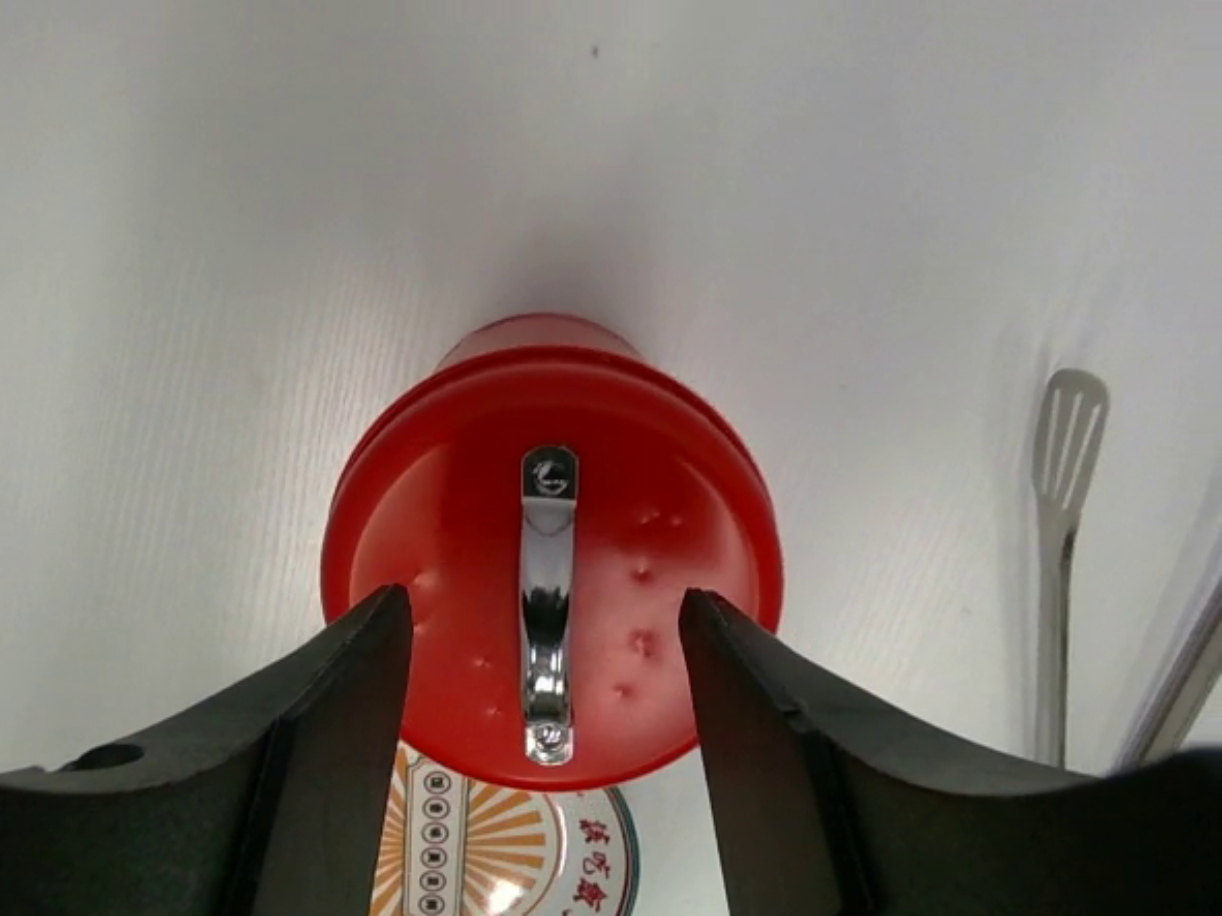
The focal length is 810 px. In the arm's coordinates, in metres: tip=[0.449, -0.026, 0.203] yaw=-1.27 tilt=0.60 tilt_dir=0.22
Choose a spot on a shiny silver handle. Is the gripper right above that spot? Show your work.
Shiny silver handle: at (548, 604)
Going straight down, the gripper lands at: (549, 572)
Gap right in the image ≈ 0.000 m
Gap up in the image ≈ -0.007 m
Image right, in the arm's axes = (cos(yaw), sin(yaw)) = (cos(-1.27), sin(-1.27)) = (0.296, -0.955)
Image up, in the arm's axes = (-sin(yaw), cos(yaw)) = (0.955, 0.296)
Move = gap right * image right + gap up * image up = 0.000 * (0.296, -0.955) + (-0.007) * (0.955, 0.296) = (-0.007, -0.002) m
New position = tip + move = (0.449, -0.026) + (-0.007, -0.002) = (0.442, -0.028) m
Length of the move = sqrt((-0.007)^2 + (-0.002)^2) = 0.007 m
Lined up (within 0.02 m)? 0.007 < 0.02, so yes
